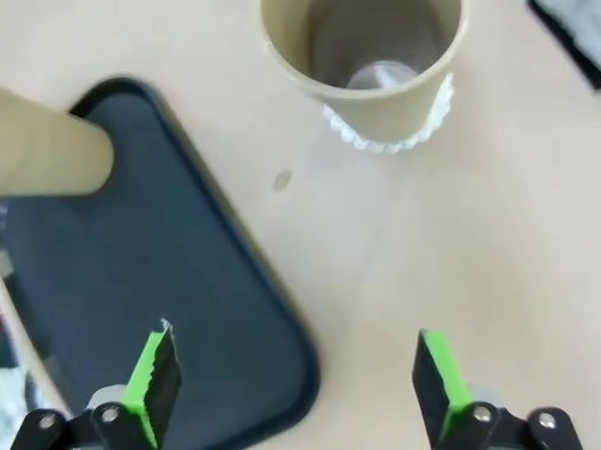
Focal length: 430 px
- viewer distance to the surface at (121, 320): 14.1 in
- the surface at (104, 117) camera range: 14.2 in
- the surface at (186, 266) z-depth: 13.4 in
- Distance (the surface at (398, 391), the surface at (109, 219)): 11.0 in
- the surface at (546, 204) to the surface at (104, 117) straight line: 14.8 in
